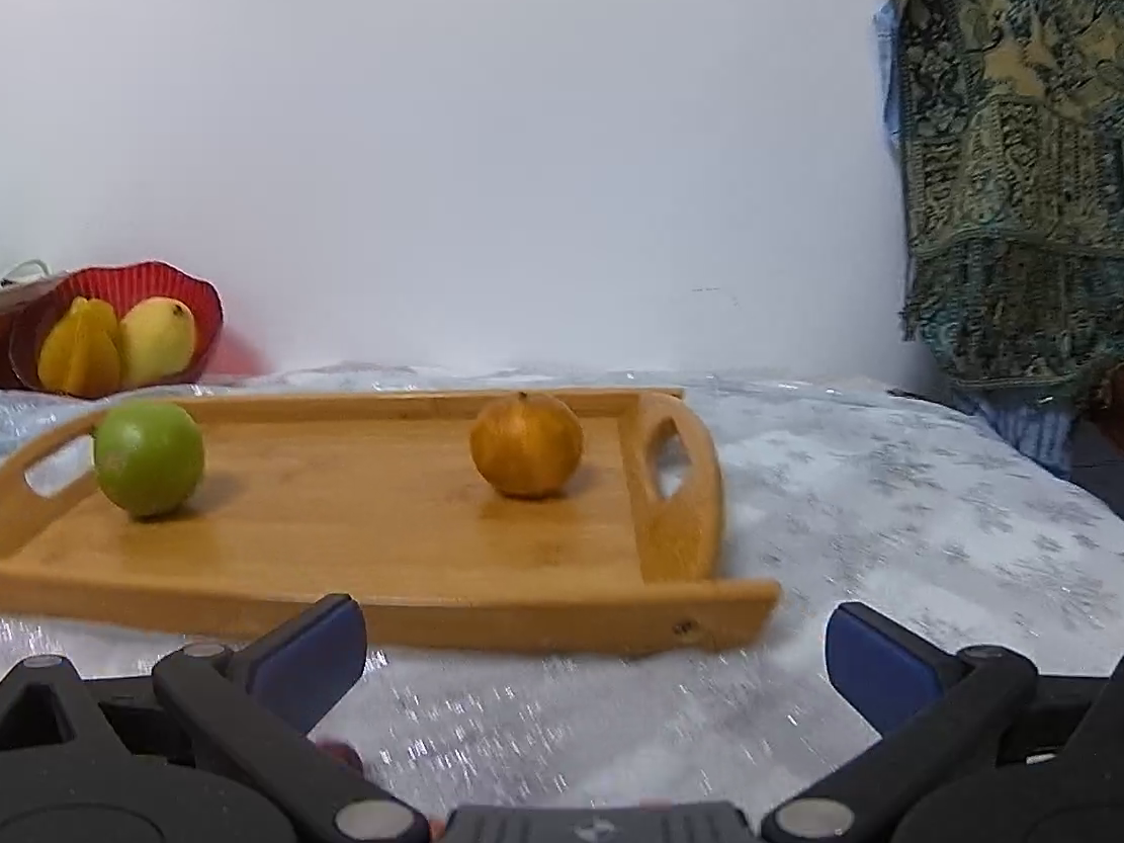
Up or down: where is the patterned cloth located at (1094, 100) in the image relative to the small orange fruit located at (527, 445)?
Up
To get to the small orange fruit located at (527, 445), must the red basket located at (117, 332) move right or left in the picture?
Right
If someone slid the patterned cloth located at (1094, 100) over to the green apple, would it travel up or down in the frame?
Down
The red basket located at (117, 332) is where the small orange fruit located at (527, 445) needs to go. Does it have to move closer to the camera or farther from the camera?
Farther
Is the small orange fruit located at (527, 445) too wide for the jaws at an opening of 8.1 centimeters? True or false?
False
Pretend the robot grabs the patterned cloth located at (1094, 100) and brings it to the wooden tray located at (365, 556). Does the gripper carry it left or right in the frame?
Left
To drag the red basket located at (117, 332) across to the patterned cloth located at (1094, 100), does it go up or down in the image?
Up
